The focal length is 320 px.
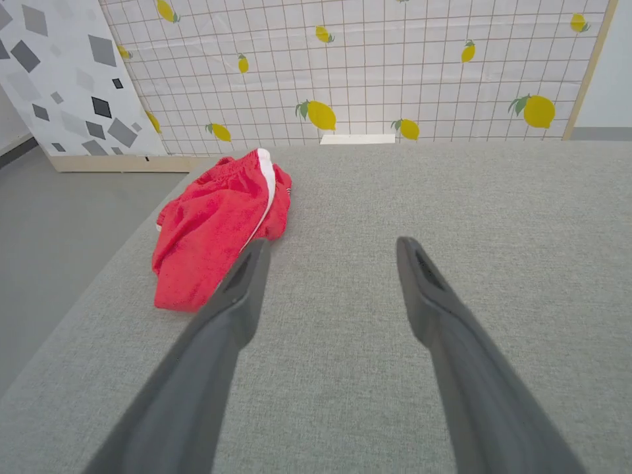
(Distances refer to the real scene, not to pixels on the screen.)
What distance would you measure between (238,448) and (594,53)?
1031 millimetres

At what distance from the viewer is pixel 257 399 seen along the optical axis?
21.4cm

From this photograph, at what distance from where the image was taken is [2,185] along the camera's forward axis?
1378 mm

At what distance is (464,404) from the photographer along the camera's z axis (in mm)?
64

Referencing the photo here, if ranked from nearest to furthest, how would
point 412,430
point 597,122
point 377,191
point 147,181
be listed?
point 412,430
point 377,191
point 597,122
point 147,181

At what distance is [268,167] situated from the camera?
306mm

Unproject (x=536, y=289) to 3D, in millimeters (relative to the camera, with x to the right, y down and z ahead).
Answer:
(166, 39, 237)

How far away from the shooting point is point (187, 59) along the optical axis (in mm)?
892

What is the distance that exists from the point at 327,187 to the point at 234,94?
28.41 inches

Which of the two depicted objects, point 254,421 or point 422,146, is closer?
point 254,421

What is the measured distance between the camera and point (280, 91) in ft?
2.98

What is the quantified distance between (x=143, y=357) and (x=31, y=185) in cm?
154.8

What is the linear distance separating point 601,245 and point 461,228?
111 millimetres

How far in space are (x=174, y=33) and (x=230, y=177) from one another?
0.79 metres

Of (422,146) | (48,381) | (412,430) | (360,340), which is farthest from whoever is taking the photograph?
(422,146)

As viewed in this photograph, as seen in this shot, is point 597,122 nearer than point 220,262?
No

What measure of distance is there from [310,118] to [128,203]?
69.8cm

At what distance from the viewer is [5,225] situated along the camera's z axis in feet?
3.71

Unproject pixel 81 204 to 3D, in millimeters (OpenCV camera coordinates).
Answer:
(-852, -120, 1156)

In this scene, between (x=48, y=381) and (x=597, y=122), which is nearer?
(x=48, y=381)

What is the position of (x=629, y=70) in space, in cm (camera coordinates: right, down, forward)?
(91.0, -48.4, 85.5)

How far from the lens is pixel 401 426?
0.19 meters

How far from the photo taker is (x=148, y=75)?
3.099 feet
